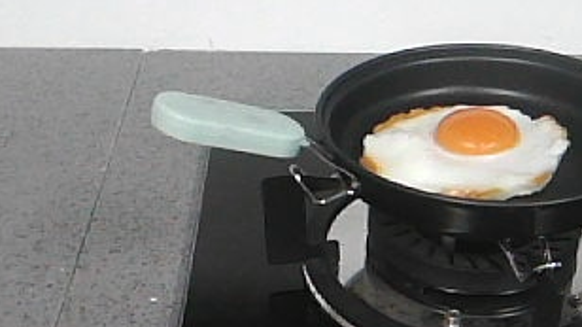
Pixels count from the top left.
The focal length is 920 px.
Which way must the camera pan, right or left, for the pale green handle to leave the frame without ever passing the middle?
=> right
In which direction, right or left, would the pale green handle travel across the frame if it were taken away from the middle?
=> left
